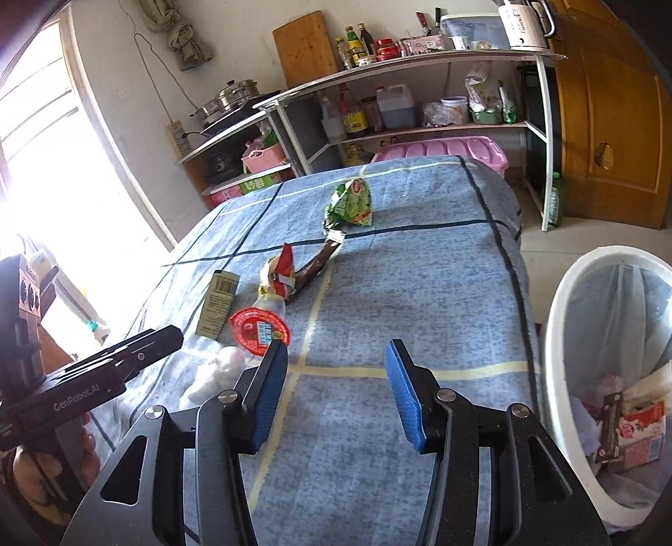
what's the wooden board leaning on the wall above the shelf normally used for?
chopping food
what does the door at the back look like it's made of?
it looks like it's made of wood.
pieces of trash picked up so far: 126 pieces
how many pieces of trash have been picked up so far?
126 pieces have been picked up so far.
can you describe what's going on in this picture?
black grippers with blue pads reach toward a table with a blue checked cloth, where wrappers and other rubbish lie, with a lined white bin on the right and kitchen shelves behind.
Any idea how far the tissue at (216, 372) is from the pink box at (445, 149)? Give it in m. Use a full sentence.
A straight line from the tissue at (216, 372) to the pink box at (445, 149) would be 1.073 m long.
